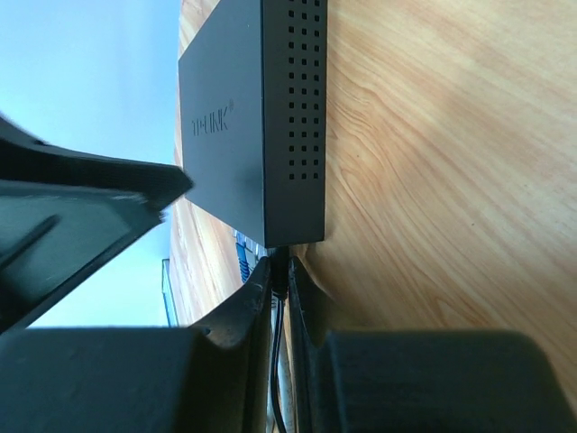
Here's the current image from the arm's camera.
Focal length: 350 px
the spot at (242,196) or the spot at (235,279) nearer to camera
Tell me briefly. The spot at (242,196).
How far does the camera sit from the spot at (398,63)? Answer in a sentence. That's 94 mm.
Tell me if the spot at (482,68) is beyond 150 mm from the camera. no
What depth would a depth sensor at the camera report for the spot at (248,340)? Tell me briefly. 63 mm, roughly.
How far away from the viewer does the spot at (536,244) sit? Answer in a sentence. I'd estimate 66 mm.
